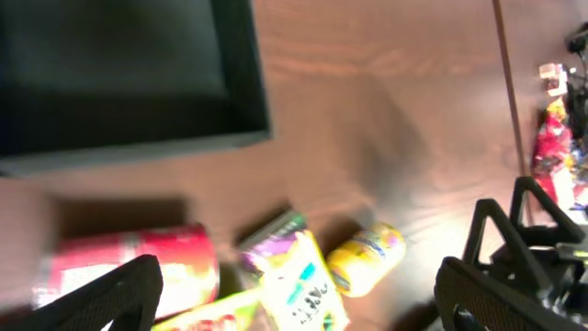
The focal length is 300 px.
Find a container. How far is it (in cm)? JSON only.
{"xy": [360, 262], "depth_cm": 34.1}
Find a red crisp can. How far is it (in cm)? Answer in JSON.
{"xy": [88, 256], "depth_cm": 19.2}
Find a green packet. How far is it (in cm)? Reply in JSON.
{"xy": [225, 315], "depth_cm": 28.0}
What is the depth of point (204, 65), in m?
0.301
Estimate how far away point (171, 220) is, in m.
0.274
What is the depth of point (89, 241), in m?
0.201
